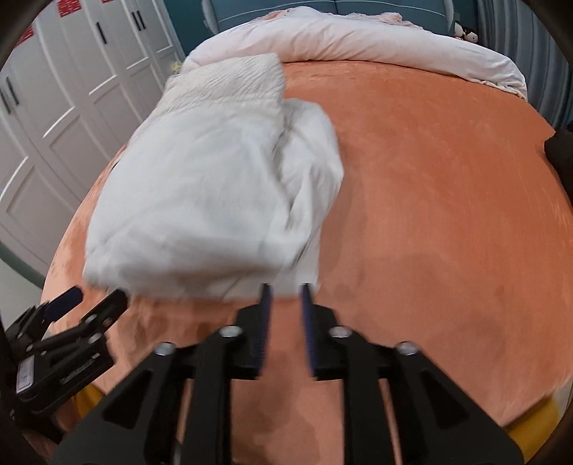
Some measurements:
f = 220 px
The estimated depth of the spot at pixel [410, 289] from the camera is 18.5 centimetres.
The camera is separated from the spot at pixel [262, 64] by 22.3 centimetres.
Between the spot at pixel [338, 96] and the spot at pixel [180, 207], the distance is 46.6 centimetres.
